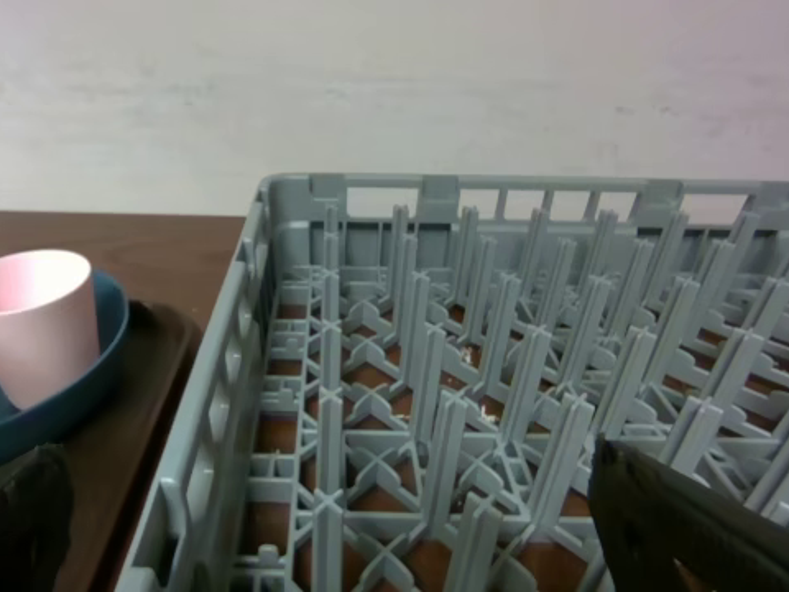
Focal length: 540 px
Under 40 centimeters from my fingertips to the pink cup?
Yes

